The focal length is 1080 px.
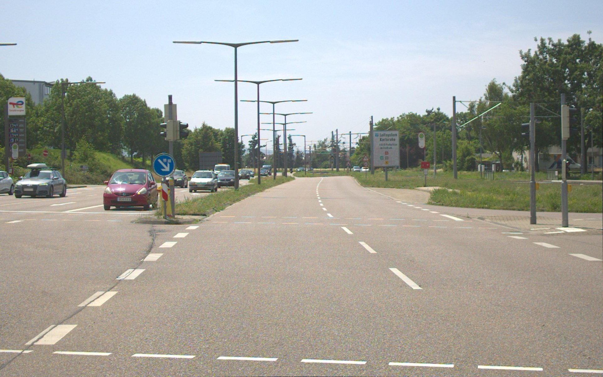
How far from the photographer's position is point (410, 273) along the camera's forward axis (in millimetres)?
15885

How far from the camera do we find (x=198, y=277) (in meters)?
15.2

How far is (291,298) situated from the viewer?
41.3ft

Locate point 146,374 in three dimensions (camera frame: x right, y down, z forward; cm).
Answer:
(-114, 140, 800)

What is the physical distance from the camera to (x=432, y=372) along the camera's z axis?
8.06 metres

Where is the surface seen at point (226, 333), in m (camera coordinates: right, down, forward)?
(-0.68, 1.37, 10.01)

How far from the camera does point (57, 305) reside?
12054 millimetres

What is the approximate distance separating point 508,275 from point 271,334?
6615 millimetres

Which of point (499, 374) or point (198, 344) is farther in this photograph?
point (198, 344)

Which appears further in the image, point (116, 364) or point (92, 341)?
point (92, 341)

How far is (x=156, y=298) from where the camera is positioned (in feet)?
42.2

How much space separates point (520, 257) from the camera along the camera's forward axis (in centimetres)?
1888

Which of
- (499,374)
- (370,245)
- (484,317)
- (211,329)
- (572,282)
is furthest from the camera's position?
(370,245)

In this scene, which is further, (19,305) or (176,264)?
(176,264)

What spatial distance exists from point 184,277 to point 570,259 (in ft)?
23.8

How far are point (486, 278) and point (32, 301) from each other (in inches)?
253

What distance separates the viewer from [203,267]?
16778mm

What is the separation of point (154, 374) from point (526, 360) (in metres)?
2.99

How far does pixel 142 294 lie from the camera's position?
13.1 meters

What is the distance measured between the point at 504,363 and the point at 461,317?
2666 millimetres

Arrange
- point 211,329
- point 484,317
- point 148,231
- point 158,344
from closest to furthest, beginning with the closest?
1. point 158,344
2. point 211,329
3. point 484,317
4. point 148,231

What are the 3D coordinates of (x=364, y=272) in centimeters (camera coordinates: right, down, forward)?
(97, 130, 1606)

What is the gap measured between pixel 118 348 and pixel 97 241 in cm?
1317
